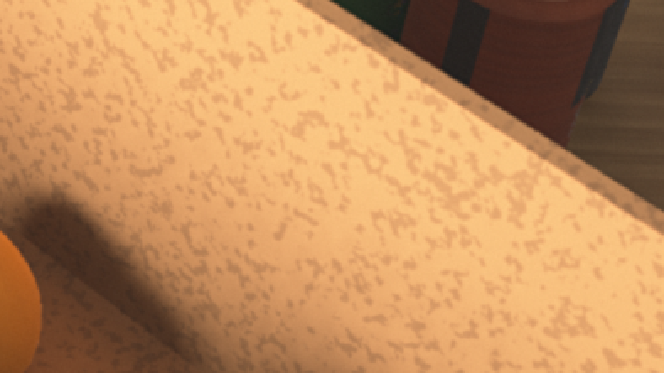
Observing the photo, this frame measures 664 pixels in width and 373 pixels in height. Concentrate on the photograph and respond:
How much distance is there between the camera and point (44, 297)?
0.59 meters

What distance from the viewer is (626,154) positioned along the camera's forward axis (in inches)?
27.08

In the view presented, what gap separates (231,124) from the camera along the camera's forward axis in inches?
19.62

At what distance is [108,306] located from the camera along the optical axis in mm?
589

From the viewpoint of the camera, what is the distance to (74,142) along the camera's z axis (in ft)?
1.82

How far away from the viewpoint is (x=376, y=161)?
467 millimetres

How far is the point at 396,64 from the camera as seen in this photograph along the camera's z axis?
0.44 metres

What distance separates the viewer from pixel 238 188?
512 mm
